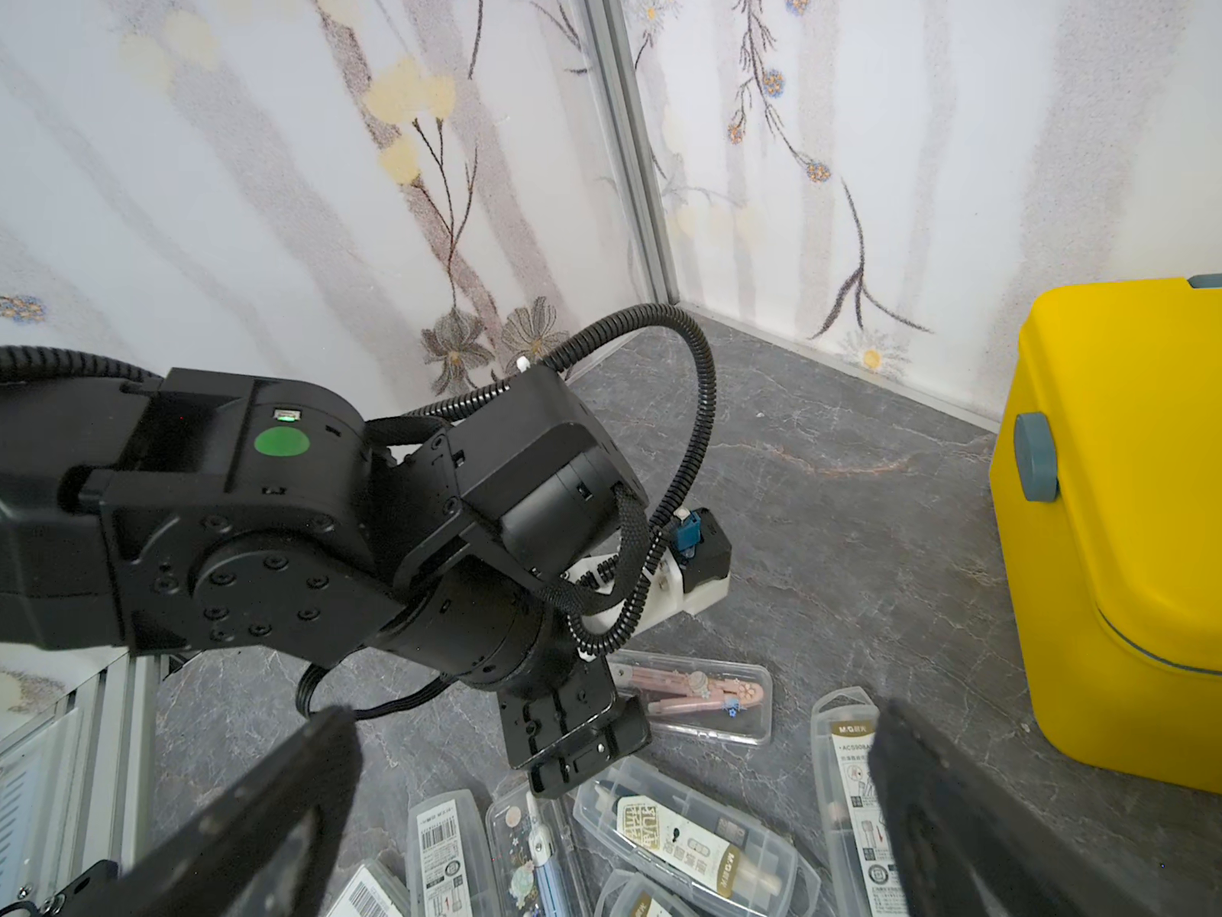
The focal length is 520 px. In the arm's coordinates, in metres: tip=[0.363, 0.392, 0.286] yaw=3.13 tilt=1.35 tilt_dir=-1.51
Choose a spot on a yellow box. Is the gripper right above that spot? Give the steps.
Yellow box: pixel (1167, 565)
Where the gripper would land: below the image
Error right in the image ≈ 0.193 m
Error up in the image ≈ 0.089 m
Image right, in the arm's axes = (cos(yaw), sin(yaw)) = (cos(3.13), sin(3.13)) = (-1.000, 0.012)
Image up, in the arm's axes = (-sin(yaw), cos(yaw)) = (-0.012, -1.000)
Move = error right × image right + error up × image up = 0.193 × (-1.000, 0.012) + 0.089 × (-0.012, -1.000) = (-0.194, -0.087) m
New position = tip + move = (0.363, 0.392) + (-0.194, -0.087) = (0.169, 0.305) m
Length of the move = √((-0.194)² + (-0.087)²) = 0.213 m
Lined up (within 0.02 m)? 0.213 ≥ 0.02, so no
